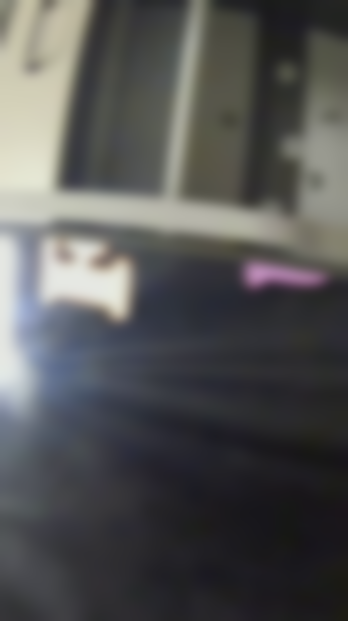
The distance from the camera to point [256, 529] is 53.0 cm.
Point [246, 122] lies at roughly 62.0 cm from the camera.
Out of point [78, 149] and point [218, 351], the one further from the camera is point [218, 351].
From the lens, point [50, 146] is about 41.7 cm away.
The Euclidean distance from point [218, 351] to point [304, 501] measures 48.9 cm.
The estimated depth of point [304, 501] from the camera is 59.4 cm.
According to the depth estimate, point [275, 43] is 57.1 cm from the camera.
